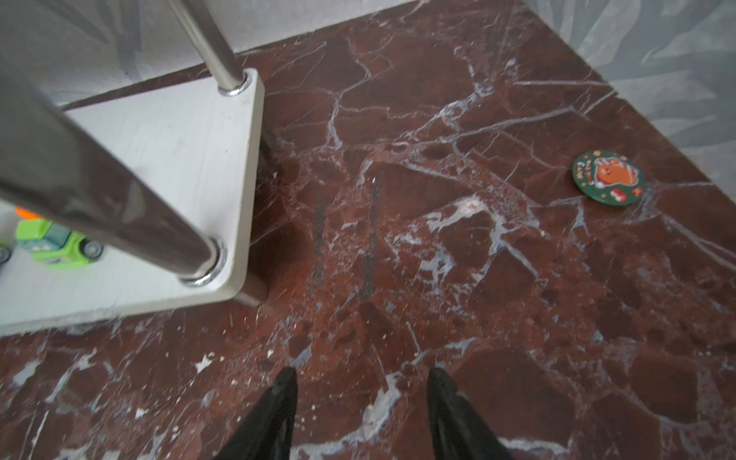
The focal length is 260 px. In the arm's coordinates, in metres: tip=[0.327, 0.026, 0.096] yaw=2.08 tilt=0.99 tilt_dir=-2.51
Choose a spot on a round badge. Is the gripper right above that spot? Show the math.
Round badge: pixel (609, 179)
Going straight down, the gripper lands at: (379, 383)
Error right in the image: about 0.185 m
Error up in the image: about 0.128 m
Image right, in the arm's axes = (cos(yaw), sin(yaw)) = (cos(2.08), sin(2.08)) = (-0.487, 0.873)
Image up, in the arm's axes = (-sin(yaw), cos(yaw)) = (-0.873, -0.487)
Move = error right * image right + error up * image up = 0.185 * (-0.487, 0.873) + 0.128 * (-0.873, -0.487) = (-0.202, 0.099) m
Target = tip + move = (0.327, 0.026) + (-0.202, 0.099) = (0.125, 0.125) m
Length of the move = sqrt((-0.202)^2 + 0.099^2) = 0.225 m
Lined up (within 0.02 m)? 0.225 >= 0.02, so no
